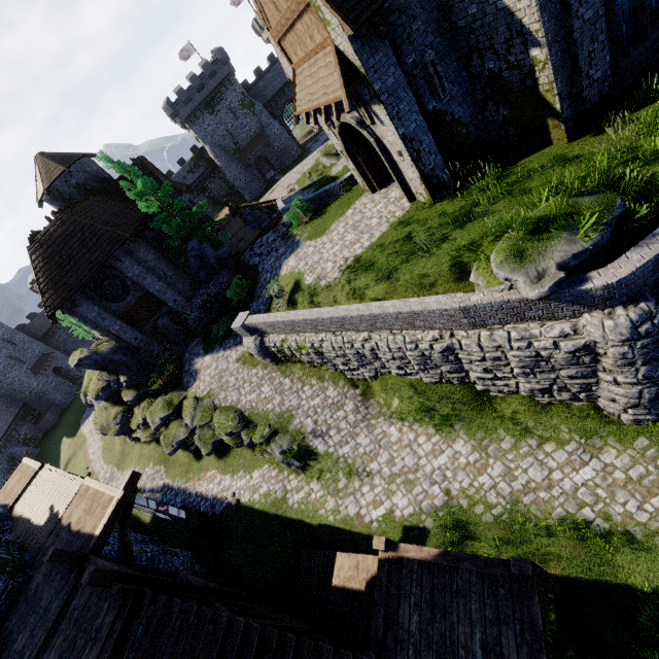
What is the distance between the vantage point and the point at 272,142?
52.9m

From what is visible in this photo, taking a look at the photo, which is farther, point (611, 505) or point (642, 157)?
point (611, 505)

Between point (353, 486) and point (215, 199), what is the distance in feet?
186

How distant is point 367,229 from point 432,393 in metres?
7.59

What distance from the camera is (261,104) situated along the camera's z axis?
5097 centimetres

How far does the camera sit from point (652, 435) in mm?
8430

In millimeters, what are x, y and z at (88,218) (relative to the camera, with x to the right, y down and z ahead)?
(-14828, -6797, 20234)

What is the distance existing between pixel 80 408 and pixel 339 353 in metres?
44.1

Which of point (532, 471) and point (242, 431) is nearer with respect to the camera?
point (532, 471)

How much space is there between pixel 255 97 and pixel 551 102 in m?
55.5

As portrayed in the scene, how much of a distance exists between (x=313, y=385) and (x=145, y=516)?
13.7 meters

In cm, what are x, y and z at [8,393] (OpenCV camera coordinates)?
(-4505, 904, 4628)

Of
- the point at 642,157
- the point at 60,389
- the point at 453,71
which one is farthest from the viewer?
the point at 60,389

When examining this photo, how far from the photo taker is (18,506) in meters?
16.6

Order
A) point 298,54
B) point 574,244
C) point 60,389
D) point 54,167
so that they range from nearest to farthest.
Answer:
1. point 574,244
2. point 298,54
3. point 54,167
4. point 60,389

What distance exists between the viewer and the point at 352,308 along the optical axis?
11.8 meters

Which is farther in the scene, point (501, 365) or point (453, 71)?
point (453, 71)

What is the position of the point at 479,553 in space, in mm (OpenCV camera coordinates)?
(4156, 6213, 9141)

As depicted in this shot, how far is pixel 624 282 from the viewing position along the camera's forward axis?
6816 millimetres

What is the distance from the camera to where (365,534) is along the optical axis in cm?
1118

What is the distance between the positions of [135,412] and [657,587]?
83.7 ft

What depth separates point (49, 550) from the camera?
30.0 feet

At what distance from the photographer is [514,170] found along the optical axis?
423 inches
